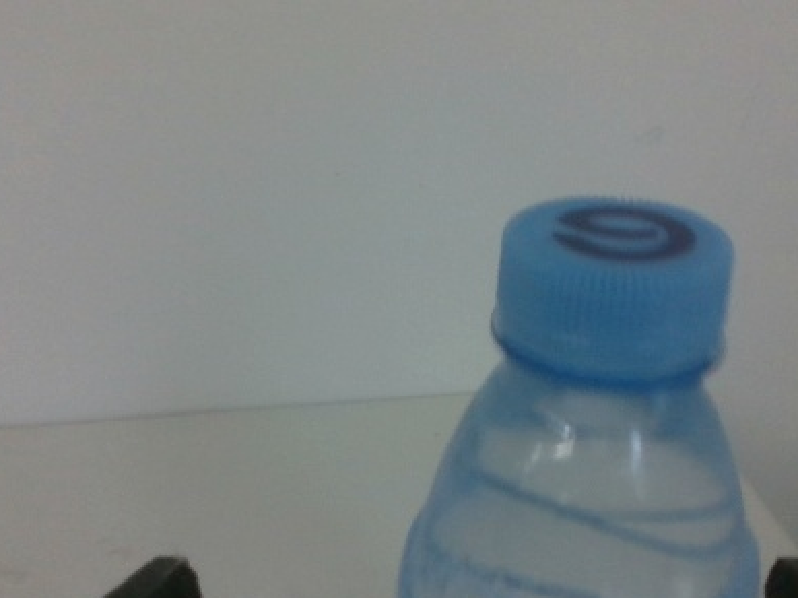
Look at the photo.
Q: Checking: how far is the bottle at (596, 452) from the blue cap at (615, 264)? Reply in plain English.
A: Straight-line distance, the bottle at (596, 452) to the blue cap at (615, 264): 0.078 meters.
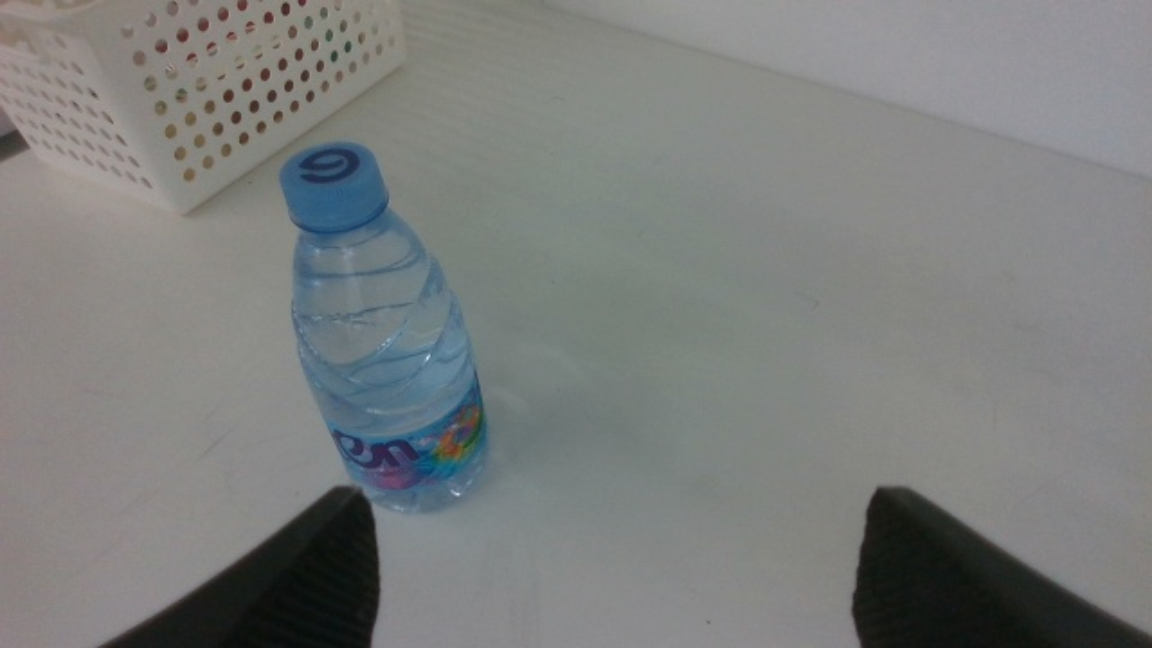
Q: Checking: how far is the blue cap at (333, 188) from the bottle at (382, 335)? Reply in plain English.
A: Straight-line distance, the blue cap at (333, 188) to the bottle at (382, 335): 0.056 meters.
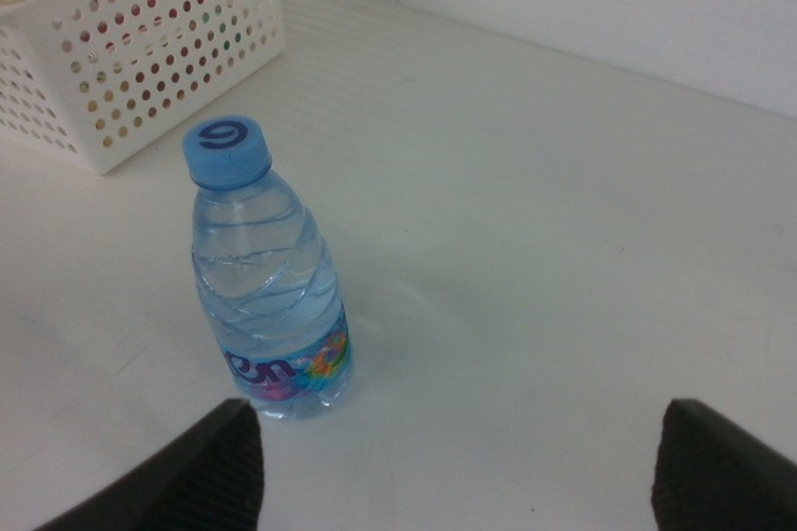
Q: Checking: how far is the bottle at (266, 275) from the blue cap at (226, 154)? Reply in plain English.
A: Straight-line distance, the bottle at (266, 275) to the blue cap at (226, 154): 0.057 meters.
